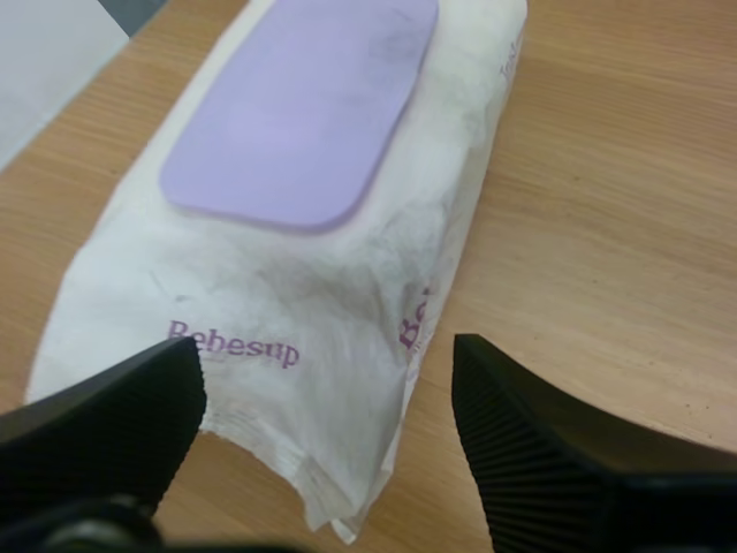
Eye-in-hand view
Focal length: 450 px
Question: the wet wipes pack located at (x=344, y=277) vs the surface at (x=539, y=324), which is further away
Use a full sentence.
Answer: Of the wet wipes pack located at (x=344, y=277) and the surface at (x=539, y=324), the one sitting further away is the surface at (x=539, y=324).

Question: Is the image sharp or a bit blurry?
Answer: A bit blurry

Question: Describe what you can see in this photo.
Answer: A soft white package with a light purple plastic lid and purple lettering lies on a surface with a wood-grain look. Two black, ridged gripper fingers reach in from the bottom of the view, on either side of the package's near end. A pale grey area shows in the top left corner.

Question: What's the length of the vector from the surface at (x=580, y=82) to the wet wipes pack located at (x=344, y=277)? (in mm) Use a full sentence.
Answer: The surface at (x=580, y=82) and the wet wipes pack located at (x=344, y=277) are 195 millimetres apart.

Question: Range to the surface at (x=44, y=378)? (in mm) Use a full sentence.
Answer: From the look of it, the surface at (x=44, y=378) is 137 millimetres from the camera.

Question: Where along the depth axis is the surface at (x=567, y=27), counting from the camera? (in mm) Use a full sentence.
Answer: Relative to the camera, the surface at (x=567, y=27) sits at a depth of 259 millimetres.

